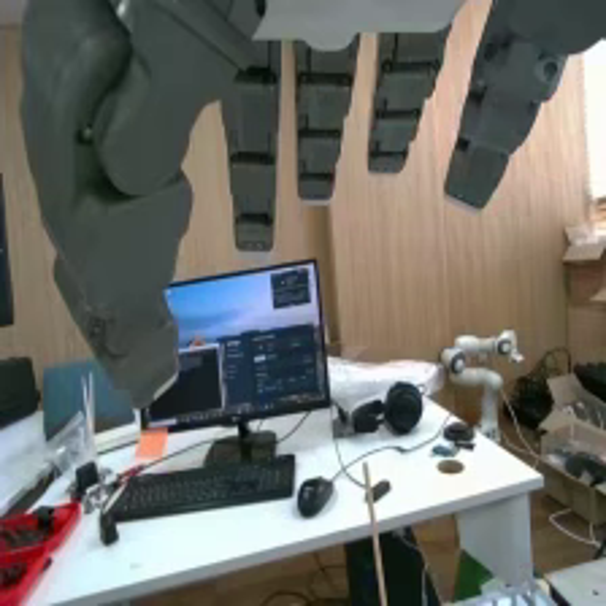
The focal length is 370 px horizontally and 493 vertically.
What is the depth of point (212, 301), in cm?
104.9
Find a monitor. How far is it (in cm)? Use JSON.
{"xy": [250, 344], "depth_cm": 103.5}
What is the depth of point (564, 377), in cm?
228.8
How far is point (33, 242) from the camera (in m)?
2.50
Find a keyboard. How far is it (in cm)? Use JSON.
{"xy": [215, 488], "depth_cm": 86.2}
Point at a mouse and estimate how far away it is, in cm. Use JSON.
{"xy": [315, 493], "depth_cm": 75.6}
